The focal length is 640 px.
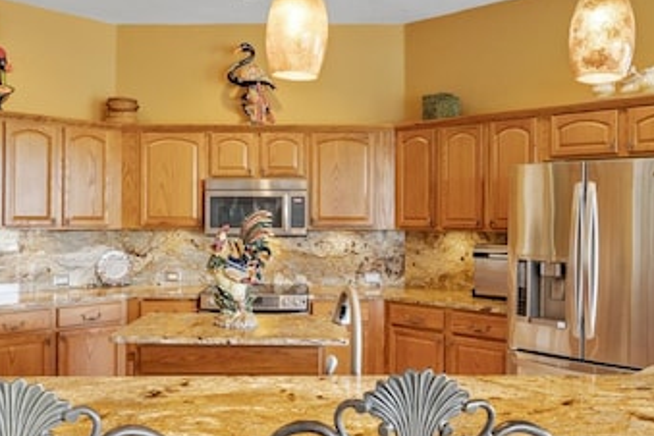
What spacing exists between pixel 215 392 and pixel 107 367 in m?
3.36

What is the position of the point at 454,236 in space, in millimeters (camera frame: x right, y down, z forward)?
(996, 144, 5151)

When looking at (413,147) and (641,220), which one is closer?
(641,220)

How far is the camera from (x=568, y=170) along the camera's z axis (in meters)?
3.68

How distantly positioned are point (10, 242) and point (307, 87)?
2.63 meters

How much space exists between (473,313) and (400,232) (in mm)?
1275

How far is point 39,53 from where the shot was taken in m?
4.81

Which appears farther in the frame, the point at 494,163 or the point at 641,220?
the point at 494,163

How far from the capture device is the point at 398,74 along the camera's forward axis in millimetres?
5393

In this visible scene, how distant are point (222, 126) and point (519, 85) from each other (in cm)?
225

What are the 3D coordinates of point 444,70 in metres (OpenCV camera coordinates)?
(0.92, -1.17, 5.16)

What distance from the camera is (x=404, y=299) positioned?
4671 mm

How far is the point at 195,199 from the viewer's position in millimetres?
5051

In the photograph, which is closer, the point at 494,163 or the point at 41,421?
the point at 41,421

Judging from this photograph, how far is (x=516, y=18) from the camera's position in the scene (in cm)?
474

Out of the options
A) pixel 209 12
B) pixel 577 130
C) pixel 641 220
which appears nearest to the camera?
pixel 641 220

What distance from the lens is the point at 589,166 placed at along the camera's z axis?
141 inches

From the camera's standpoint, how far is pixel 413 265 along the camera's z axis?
5330 mm

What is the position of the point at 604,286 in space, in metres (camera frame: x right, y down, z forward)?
(1.46, 0.36, 3.49)

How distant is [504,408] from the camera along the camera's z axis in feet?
4.76

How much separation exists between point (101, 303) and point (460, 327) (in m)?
2.49

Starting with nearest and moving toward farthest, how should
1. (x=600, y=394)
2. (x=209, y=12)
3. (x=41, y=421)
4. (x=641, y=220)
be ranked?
(x=41, y=421) < (x=600, y=394) < (x=641, y=220) < (x=209, y=12)

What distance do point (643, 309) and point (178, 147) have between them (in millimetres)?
3396
